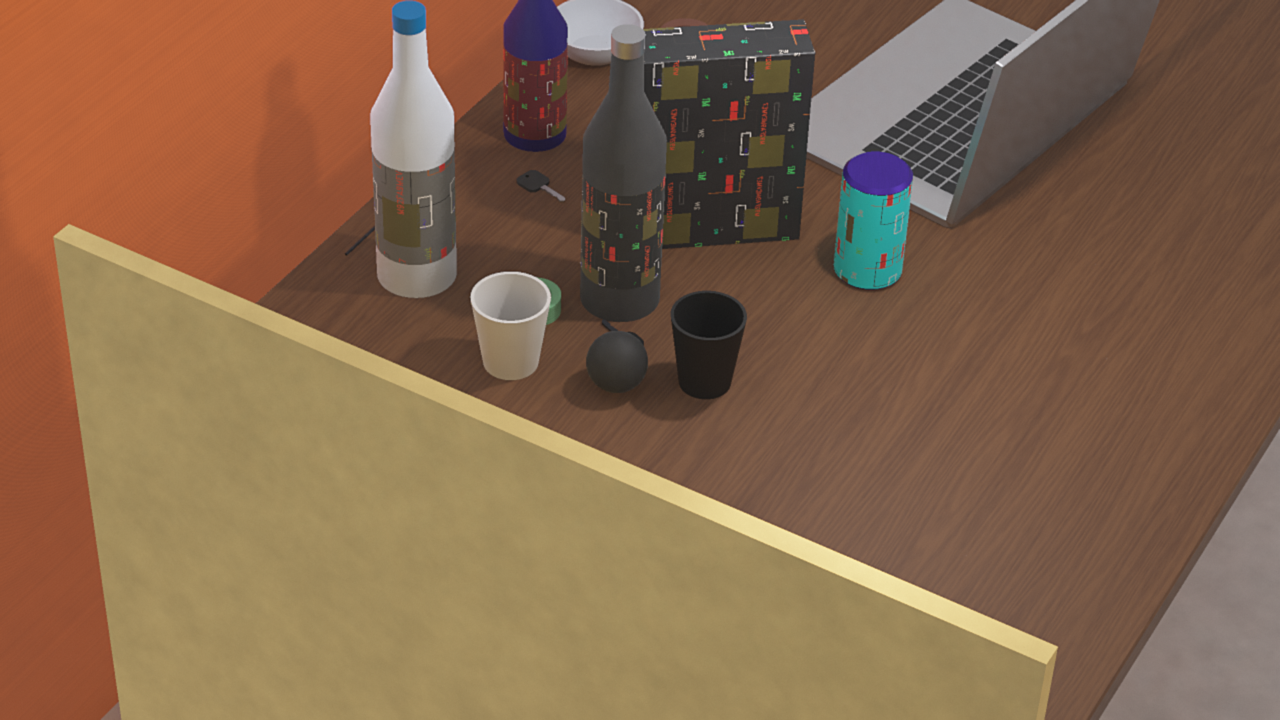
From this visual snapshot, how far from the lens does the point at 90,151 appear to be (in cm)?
280.8

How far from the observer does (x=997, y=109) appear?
8.633 feet

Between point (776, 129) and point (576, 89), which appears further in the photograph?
point (576, 89)

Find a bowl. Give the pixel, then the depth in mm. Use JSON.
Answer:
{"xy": [595, 27], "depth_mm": 2958}

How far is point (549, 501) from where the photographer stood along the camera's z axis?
2162 mm

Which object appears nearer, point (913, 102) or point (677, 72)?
point (677, 72)

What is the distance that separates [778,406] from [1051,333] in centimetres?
28.5

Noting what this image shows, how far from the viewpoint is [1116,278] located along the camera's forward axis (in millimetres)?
2680

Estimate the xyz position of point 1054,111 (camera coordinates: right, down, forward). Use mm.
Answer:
(415, -249, 2777)

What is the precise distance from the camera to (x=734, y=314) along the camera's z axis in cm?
251.8

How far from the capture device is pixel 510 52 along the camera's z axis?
273.8 centimetres

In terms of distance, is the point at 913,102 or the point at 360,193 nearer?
the point at 913,102

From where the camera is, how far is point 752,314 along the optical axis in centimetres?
262.3

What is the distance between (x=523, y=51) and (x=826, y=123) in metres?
0.330

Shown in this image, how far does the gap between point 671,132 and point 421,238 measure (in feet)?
0.835

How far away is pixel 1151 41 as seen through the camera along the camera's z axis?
9.795 feet

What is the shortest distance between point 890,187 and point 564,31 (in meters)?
0.382

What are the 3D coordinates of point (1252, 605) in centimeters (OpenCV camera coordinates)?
(75.9, 30.4, 343.7)
